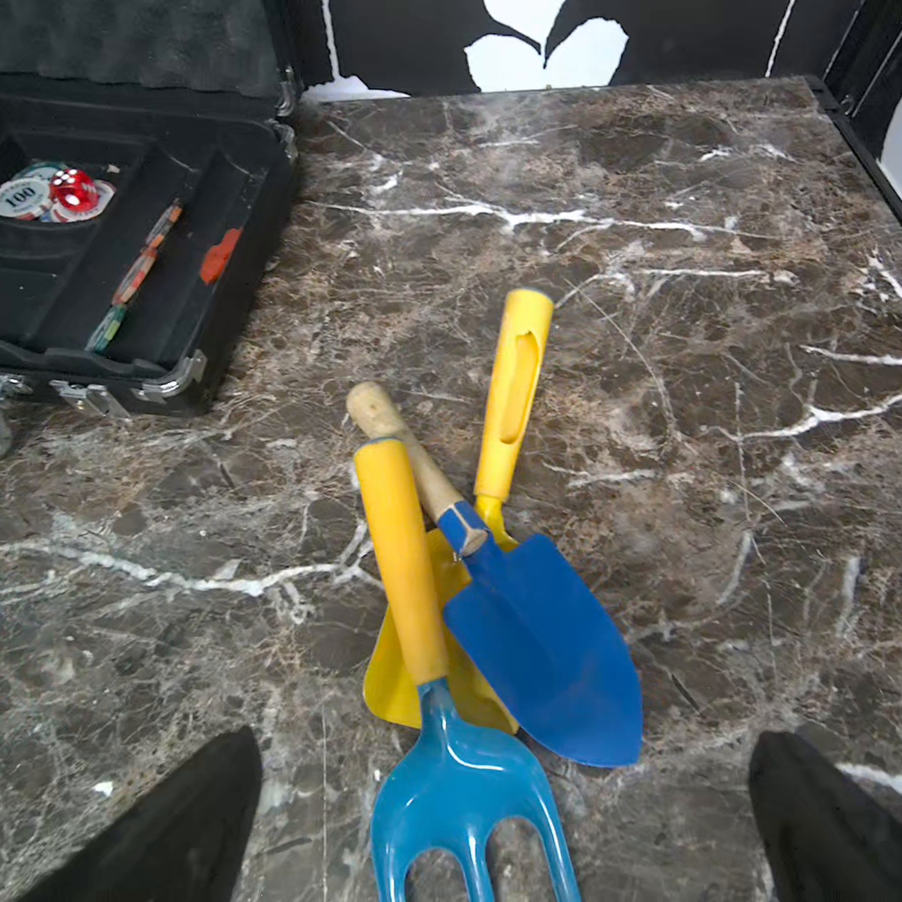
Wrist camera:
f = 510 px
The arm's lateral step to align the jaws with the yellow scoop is 47 mm to the left.
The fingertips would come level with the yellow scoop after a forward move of 89 mm.
